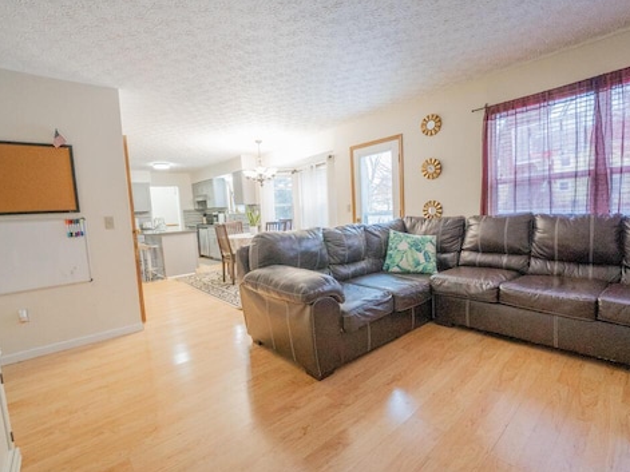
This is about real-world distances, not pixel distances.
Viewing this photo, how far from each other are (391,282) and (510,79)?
2.40 meters

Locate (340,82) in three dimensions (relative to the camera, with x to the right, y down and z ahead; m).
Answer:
(0.26, -1.58, 3.10)

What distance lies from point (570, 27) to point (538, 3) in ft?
1.92

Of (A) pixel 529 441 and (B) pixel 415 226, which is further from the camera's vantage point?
(B) pixel 415 226

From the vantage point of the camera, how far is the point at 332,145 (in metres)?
4.92

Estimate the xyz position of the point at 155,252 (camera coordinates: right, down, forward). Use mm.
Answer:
(-3174, 318, 6015)

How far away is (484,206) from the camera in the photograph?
328 cm

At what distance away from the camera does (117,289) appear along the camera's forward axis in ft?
9.81

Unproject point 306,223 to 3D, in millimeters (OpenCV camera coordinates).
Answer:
(-158, -230, 5719)

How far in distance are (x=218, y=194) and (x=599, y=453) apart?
745 centimetres

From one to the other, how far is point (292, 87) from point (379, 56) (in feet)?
3.14

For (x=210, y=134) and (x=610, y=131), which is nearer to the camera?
(x=610, y=131)

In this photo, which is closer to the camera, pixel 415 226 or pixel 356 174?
pixel 415 226

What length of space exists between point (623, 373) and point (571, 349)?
266mm

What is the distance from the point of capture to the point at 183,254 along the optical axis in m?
5.76

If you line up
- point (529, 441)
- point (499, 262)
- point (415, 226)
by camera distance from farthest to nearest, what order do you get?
1. point (415, 226)
2. point (499, 262)
3. point (529, 441)

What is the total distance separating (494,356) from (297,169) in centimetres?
440

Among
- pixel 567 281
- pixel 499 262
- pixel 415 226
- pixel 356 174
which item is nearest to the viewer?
pixel 567 281

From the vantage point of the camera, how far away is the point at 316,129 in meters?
4.85

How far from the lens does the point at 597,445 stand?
136 cm

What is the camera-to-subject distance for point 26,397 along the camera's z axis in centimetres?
201

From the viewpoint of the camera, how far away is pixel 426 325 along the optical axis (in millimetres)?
2792

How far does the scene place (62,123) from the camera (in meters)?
2.68
